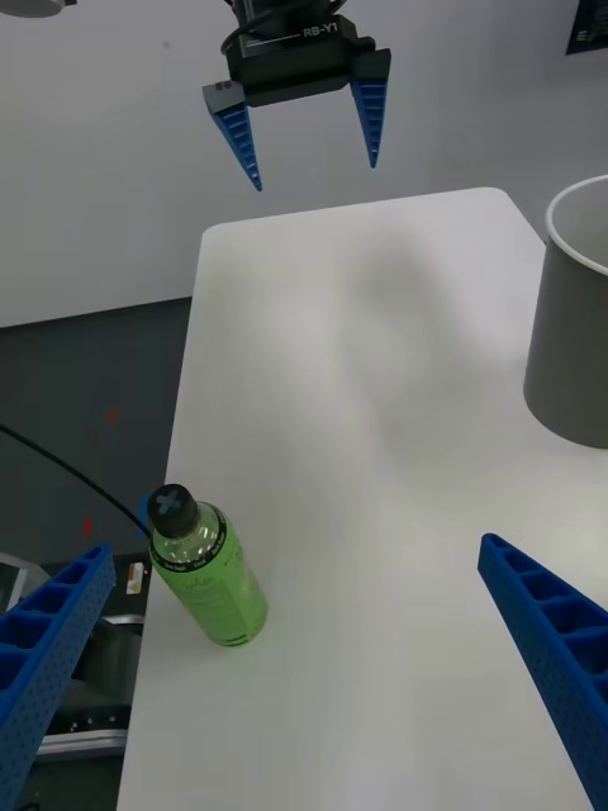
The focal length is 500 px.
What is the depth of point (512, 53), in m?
1.529
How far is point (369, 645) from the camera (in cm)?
44.4
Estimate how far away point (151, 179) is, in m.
1.700
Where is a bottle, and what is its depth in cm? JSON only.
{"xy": [196, 553], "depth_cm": 34.1}
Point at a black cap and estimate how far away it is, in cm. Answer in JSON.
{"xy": [171, 511], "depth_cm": 32.1}
